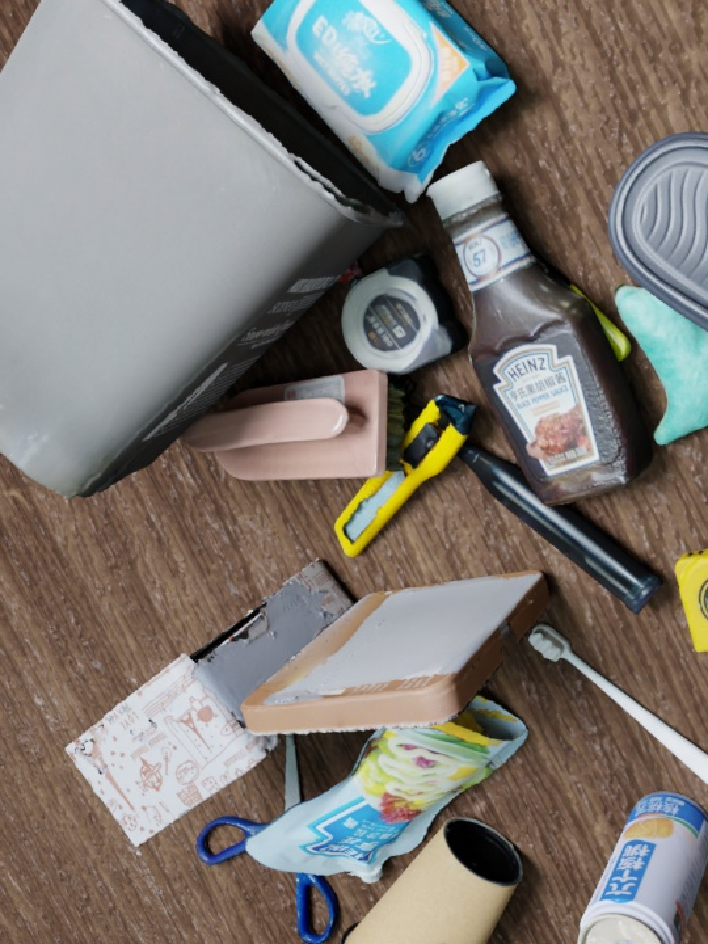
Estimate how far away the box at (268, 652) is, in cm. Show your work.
Edge pixels: (75, 765), (543, 575)
Real span parallel to the image plane ≈ 30.7 cm
Span in pixels = √((543 - 75)² + (765 - 575)²) = 505 px
Focal length ≈ 1200 px
Distance = focal length · real span / span in pixels = 1200 · 30.7 / 505 = 73.0 cm
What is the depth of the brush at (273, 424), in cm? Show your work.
Edge pixels: (186, 431), (389, 424)
Real span parallel to the image plane ≈ 12.5 cm
Span in pixels = √((389 - 186)² + (431 - 424)²) = 203 px
Distance = focal length · real span / span in pixels = 1200 · 12.5 / 203 = 73.9 cm
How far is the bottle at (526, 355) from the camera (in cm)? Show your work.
Edge pixels: (456, 170), (604, 492)
Real span parallel to the image plane ≈ 20.0 cm
Span in pixels = √((604 - 456)² + (492 - 170)²) = 354 px
Distance = focal length · real span / span in pixels = 1200 · 20.0 / 354 = 67.8 cm
